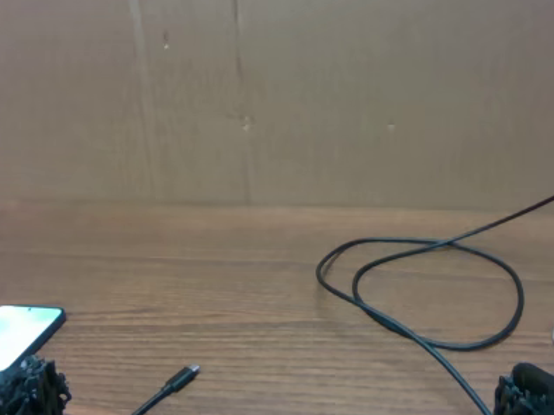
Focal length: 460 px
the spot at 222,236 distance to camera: 57.4 cm.
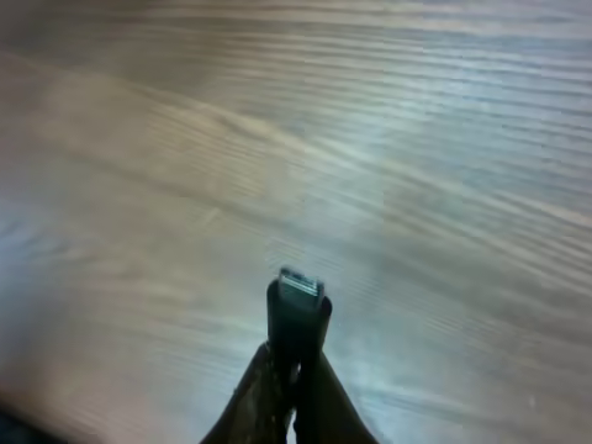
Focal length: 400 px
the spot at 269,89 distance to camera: 31.3 cm.
